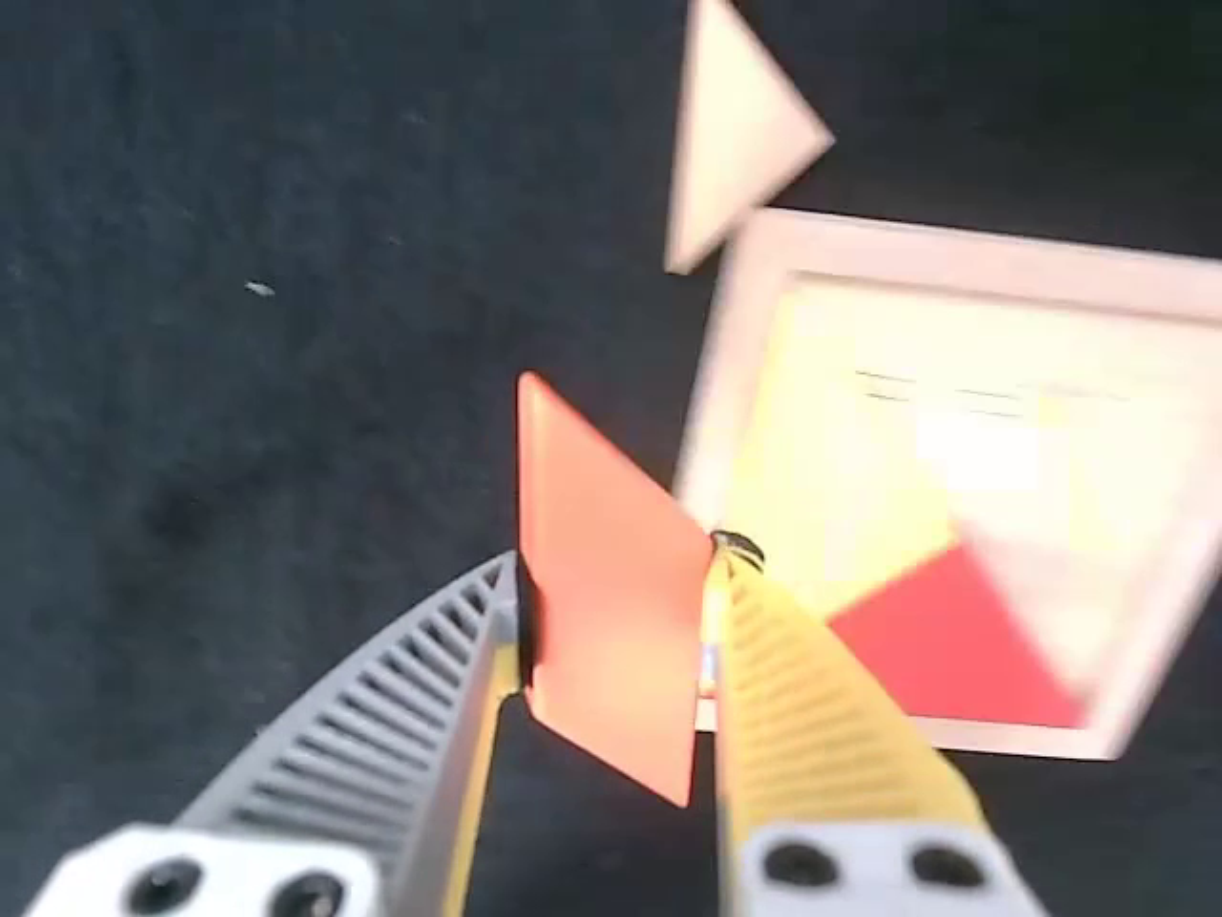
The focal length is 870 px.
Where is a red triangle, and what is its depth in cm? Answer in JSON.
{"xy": [946, 640], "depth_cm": 19.6}
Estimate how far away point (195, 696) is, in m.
0.21
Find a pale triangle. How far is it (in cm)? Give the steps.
Location: (736, 125)
Opposite edges: (677, 135), (825, 149)
Span in pixels = √((825 - 677)² + (149 - 135)²) = 149 px
True span ≈ 2.7 cm
Depth = focal length × true span / span in pixels = 870 × 2.7 / 149 = 15.8 cm
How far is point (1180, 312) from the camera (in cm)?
16.4
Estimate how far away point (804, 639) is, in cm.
11.0
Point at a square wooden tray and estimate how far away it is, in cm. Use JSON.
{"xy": [764, 247], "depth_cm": 16.2}
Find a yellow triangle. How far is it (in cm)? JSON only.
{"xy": [863, 537], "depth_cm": 18.6}
